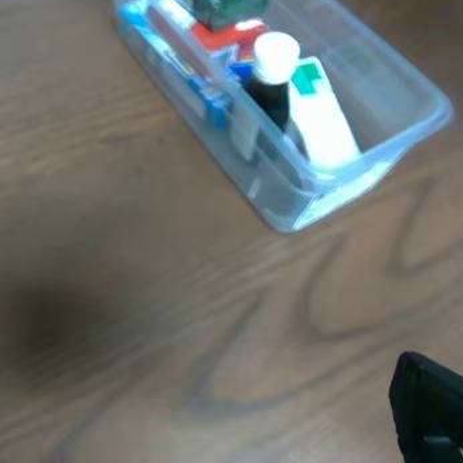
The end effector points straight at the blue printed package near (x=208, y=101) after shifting 30 millimeters to the right and 2 millimeters up.
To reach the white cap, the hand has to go right.
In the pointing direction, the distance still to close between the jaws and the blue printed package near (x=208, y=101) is 315 millimeters.
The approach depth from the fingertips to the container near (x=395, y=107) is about 272 millimeters.
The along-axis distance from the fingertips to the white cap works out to 245 millimeters.
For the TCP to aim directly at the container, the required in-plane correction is 173 millimeters to the right and 5 millimeters up.
